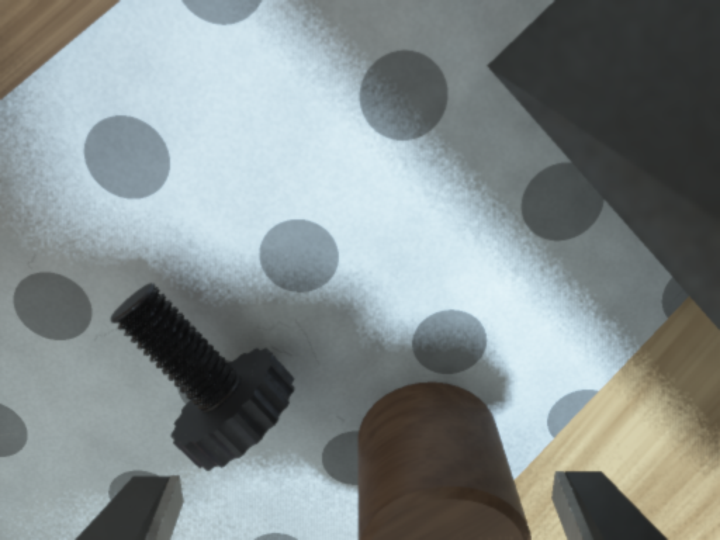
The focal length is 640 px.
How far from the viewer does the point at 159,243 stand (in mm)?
120

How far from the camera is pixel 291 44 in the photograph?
105mm

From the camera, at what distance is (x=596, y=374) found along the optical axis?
0.435 feet

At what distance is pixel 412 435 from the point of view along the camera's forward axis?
0.385 ft

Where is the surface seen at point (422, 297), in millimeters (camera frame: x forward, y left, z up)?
(125, -12, -5)

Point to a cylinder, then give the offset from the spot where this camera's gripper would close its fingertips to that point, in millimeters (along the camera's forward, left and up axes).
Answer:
[435, 468], offset (-2, -11, 4)

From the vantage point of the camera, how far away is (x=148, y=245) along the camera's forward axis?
0.394 feet

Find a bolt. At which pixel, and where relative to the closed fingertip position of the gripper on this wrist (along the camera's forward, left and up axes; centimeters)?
(207, 381), offset (0.4, 2.8, 1.7)

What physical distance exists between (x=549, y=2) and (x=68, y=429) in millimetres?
126

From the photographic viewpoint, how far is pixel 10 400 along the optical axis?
13.4cm

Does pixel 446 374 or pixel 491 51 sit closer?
pixel 491 51

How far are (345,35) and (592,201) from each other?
5.3 cm

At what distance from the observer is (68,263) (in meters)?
0.121

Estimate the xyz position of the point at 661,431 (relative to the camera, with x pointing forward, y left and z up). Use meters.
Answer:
(0.139, -0.065, -0.035)

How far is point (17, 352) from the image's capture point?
0.130 m

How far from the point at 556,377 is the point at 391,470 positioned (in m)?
0.043

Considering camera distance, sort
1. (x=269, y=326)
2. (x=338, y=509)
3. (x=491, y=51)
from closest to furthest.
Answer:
1. (x=491, y=51)
2. (x=269, y=326)
3. (x=338, y=509)
